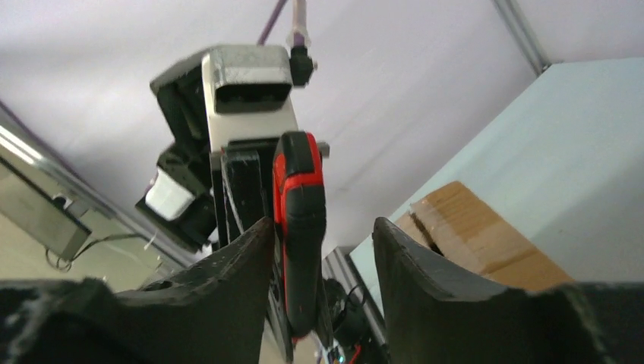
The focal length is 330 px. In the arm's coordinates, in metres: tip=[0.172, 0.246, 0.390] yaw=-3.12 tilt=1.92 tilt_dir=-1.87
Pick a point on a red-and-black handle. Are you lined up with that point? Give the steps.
Red-and-black handle: at (298, 181)
Spot straight below the gripper: (323, 221)
Error right in the image ≈ 0.011 m, after correcting for the viewing angle (in raw pixels, the point is left of the landing spot)
Error up in the image ≈ -0.012 m, after correcting for the viewing angle (in raw pixels, the point is above the landing spot)
Image right, in the arm's axes = (cos(yaw), sin(yaw)) = (cos(-3.12), sin(-3.12)) = (-1.000, -0.022)
Image up, in the arm's axes = (-sin(yaw), cos(yaw)) = (0.022, -1.000)
Move = error right * image right + error up * image up = 0.011 * (-1.000, -0.022) + (-0.012) * (0.022, -1.000) = (-0.011, 0.012) m
New position = tip + move = (0.172, 0.246) + (-0.011, 0.012) = (0.161, 0.258) m
Length of the move = sqrt((-0.011)^2 + 0.012^2) = 0.016 m
Lined up (within 0.02 m)? 0.016 < 0.02, so yes
